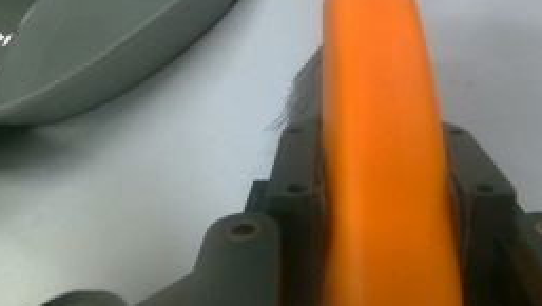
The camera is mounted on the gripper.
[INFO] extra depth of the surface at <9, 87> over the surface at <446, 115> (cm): 12.1
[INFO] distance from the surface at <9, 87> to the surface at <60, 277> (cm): 13.3
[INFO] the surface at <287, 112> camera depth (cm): 17.5
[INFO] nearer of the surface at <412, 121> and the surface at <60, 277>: surface at <412, 121>
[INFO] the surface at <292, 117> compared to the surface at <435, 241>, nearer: surface at <435, 241>
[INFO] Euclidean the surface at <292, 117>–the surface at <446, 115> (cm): 5.7
